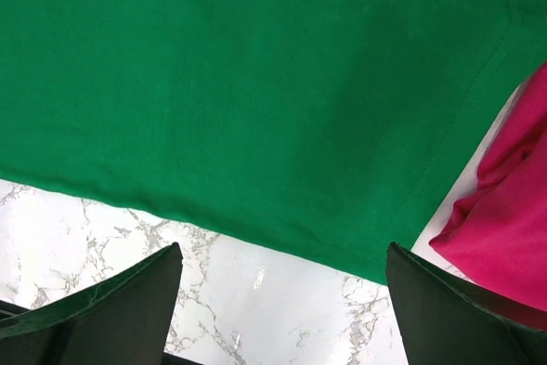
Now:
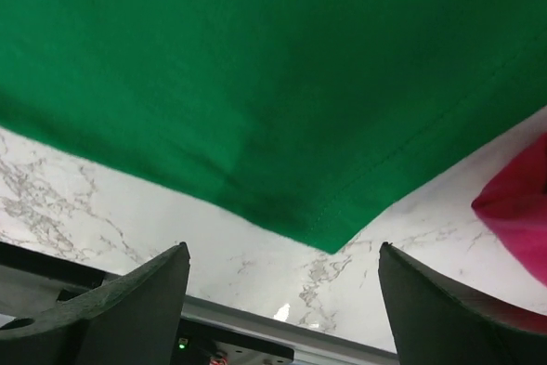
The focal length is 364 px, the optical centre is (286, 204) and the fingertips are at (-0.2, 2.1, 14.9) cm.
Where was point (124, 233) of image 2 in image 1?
[217, 316]
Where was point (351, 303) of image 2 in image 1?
out of view
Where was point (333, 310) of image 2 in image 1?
out of view
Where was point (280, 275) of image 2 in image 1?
[329, 343]
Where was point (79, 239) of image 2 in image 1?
[183, 328]
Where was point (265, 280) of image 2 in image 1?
[317, 352]
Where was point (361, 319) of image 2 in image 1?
out of view
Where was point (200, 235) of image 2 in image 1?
[270, 309]
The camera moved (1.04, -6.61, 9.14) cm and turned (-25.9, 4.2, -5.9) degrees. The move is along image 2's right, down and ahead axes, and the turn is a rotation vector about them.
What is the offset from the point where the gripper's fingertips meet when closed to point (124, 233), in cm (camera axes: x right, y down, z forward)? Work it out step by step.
Same point in image 1: (217, 316)
Lens distortion: small
Corrected for the turn = (217, 316) rotated by (25.9, -4.2, 5.9) degrees = (188, 139)
Shift in y = 139 - 233 = -94 px
Pixels from centre = 139 - 204 = -65 px
Depth = (focal length * move down - pixels from centre * move ahead) / shift = (364 * (-6.61) - (-65) * 9.14) / (-94) = (-2406.04 - (-594.1)) / (-94) = -1811.94 / (-94) = 19.3 cm
Right of the camera = (x - centre x) * depth / focal length = (124 - 286) * 19.3 / 364 = -8.6 cm
Down from the camera = (y - centre y) * depth / focal length = (233 - 204) * 19.3 / 364 = 1.5 cm
From the fingertips = (right, down, depth) - fingertips = (-8.6, 1.5, 19.3) - (-0.2, 2.1, 14.9) = (-8.4, -0.6, 4.4) cm
If I closed now, would that point be between the fingertips? no
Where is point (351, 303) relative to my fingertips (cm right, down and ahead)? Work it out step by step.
Same point in image 1: out of view, so can't triangulate
Depth by eye ≈ 23.5 cm
Right of the camera = (x - centre x) * depth / focal length = (351 - 286) * 23.5 / 364 = 4.2 cm
Down from the camera = (y - centre y) * depth / focal length = (303 - 204) * 23.5 / 364 = 6.4 cm
From the fingertips = (right, down, depth) - fingertips = (4.2, 6.4, 23.5) - (-0.2, 2.1, 14.9) = (4.4, 4.3, 8.6) cm
If I closed now, would that point be between the fingertips? no
